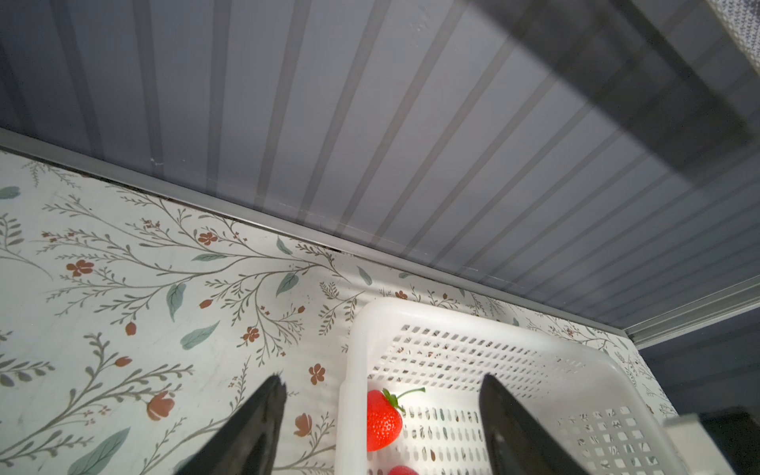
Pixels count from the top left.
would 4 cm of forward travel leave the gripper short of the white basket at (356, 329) yes
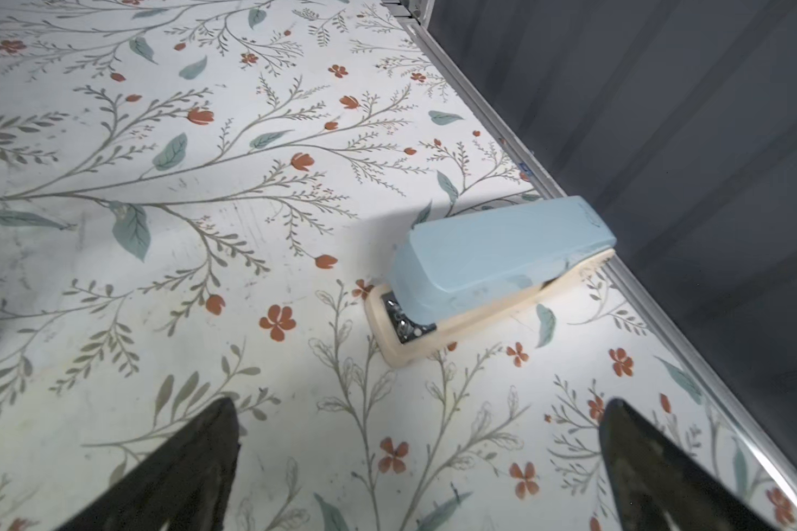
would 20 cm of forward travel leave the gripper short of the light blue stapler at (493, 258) no
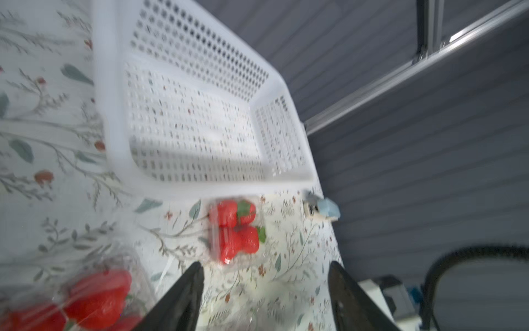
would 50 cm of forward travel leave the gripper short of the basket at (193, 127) no
